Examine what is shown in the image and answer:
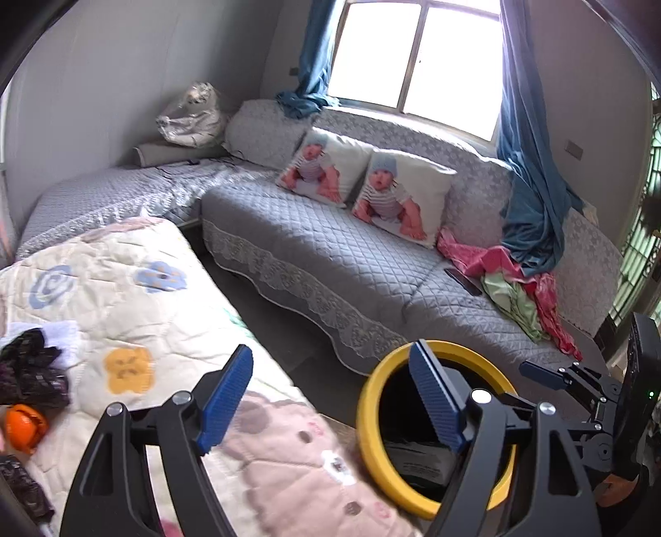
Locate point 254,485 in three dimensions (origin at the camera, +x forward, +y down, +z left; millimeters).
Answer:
(140, 156, 58)

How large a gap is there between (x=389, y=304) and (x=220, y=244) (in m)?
0.735

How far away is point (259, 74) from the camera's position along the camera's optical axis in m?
1.672

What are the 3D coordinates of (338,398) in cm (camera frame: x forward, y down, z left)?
(79.2, 39.5, -2.6)

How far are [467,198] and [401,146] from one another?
0.411m

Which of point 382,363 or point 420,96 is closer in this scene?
point 382,363

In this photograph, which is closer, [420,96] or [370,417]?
[370,417]

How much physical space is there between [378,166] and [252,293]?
807mm

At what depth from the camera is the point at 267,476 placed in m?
0.151

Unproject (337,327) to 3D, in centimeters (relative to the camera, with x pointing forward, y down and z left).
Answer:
(73.5, 13.6, -1.7)

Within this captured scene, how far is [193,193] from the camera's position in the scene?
984mm

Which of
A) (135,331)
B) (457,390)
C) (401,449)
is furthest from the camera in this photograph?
(401,449)

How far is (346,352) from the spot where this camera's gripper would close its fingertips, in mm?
612

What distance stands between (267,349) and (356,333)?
1.274 ft

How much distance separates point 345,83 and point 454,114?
2.791 feet

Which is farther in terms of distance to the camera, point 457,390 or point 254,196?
point 254,196

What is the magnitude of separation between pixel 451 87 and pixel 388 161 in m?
0.942

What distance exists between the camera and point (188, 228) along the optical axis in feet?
3.429

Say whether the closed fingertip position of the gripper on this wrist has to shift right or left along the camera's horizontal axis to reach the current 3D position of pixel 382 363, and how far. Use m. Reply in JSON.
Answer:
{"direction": "right", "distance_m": 0.066}

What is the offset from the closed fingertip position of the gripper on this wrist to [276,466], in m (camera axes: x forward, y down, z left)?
(0.030, 0.114, 0.044)

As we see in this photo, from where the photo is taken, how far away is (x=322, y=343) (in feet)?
3.189

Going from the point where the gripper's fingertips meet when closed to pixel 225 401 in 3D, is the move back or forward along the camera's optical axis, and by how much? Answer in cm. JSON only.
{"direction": "back", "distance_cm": 4.9}

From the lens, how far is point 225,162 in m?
1.447

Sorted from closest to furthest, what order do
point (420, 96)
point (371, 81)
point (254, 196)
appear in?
point (254, 196) → point (420, 96) → point (371, 81)

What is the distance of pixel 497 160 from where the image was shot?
3.060 ft

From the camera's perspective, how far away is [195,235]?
1.097 meters

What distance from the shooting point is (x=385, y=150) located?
1059 millimetres
